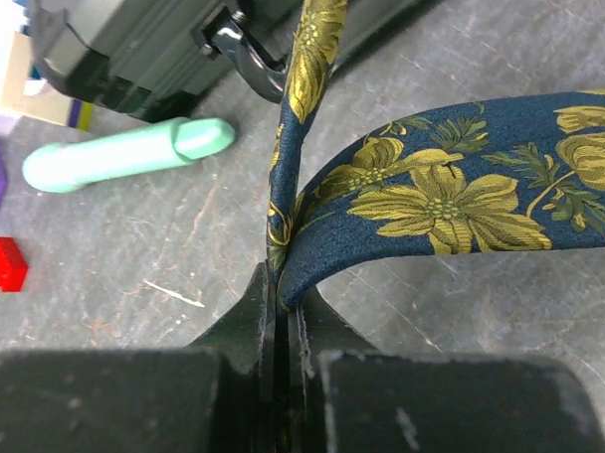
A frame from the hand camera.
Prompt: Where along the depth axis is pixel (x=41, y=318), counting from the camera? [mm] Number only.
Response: 417

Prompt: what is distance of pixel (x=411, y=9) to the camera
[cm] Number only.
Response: 20

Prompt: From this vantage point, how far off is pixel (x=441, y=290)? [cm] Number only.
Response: 19

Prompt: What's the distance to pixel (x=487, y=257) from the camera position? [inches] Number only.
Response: 7

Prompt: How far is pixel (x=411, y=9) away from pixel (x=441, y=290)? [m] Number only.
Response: 0.13

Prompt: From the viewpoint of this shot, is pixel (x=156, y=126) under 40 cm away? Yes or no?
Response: yes

